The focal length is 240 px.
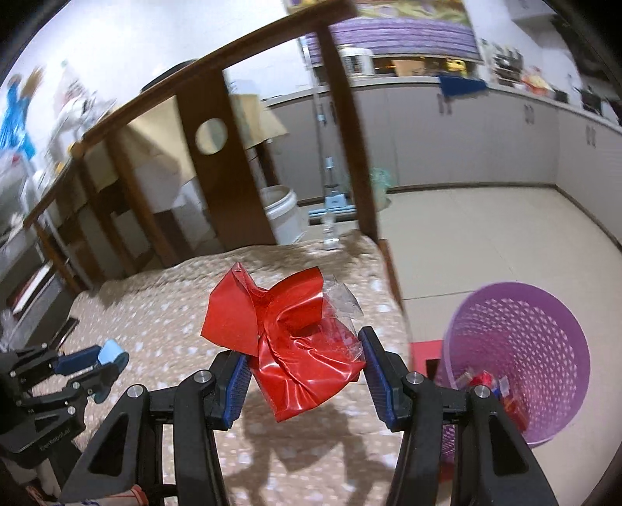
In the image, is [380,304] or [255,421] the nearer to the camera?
[255,421]

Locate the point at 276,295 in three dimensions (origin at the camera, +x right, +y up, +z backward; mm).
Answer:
(-14, -13, -113)

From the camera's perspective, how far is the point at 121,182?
0.949 feet

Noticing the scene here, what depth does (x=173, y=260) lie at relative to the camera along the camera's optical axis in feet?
1.300

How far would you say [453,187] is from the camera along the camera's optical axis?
4.331 feet

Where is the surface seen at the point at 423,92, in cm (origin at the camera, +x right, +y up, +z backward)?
(67.5, 101.5, -97.4)

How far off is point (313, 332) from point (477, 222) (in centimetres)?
126.9

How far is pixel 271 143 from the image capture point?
992 mm

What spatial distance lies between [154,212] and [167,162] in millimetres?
90

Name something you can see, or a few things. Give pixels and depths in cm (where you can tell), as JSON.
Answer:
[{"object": "crumpled red wrapper", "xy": [296, 350], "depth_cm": 9.7}, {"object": "floor", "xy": [486, 234], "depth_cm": 90.2}, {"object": "purple basket", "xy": [544, 311]}]

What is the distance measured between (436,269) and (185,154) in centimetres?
89.4

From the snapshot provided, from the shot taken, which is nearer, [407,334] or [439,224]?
[407,334]

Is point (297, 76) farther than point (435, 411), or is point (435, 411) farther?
point (297, 76)

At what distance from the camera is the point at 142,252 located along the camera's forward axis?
1057mm

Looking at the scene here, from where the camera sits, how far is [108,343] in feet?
0.491

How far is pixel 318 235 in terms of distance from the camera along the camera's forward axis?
1.220 m

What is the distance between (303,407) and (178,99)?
382mm

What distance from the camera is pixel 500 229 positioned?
2.951 ft
